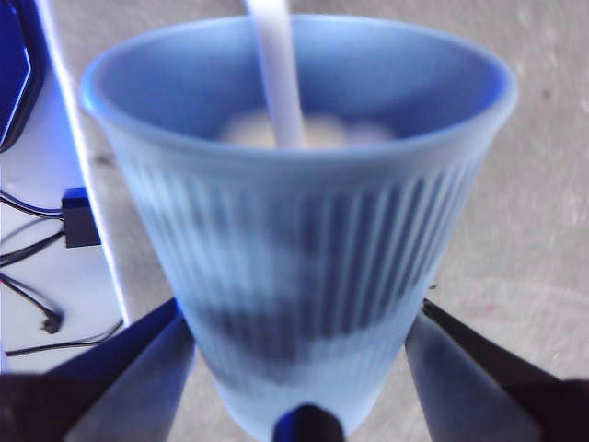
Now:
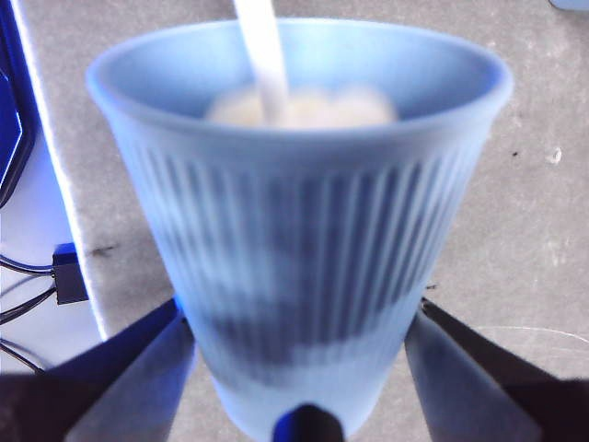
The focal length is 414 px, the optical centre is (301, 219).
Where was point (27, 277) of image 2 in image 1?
[35, 219]
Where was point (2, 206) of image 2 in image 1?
[9, 147]
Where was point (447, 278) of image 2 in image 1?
[463, 227]
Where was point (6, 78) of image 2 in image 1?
[14, 11]
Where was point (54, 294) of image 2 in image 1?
[63, 237]
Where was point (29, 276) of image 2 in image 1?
[38, 218]
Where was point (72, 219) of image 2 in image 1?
[73, 121]
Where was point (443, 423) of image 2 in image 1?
on the gripper
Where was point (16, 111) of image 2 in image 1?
[24, 47]
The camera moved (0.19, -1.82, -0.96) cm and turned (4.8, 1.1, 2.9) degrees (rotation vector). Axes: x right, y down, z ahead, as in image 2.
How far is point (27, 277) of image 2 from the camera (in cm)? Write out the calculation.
In image 1: (35, 219)
Lens distortion: small
Without the rotation = (35, 219) rotated by (-4.8, -1.1, -2.9) degrees = (24, 268)
Disparity in y = 268 - 277 = -9 px, too small to triangulate
Estimated depth ≈ 78.4 cm
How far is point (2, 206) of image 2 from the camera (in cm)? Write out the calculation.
In image 1: (9, 147)
Lens distortion: small
Without the rotation = (9, 147) rotated by (-4.8, -1.1, -2.9) degrees = (-3, 197)
Disparity in y = 197 - 206 = -9 px, too small to triangulate
Estimated depth ≈ 73.6 cm
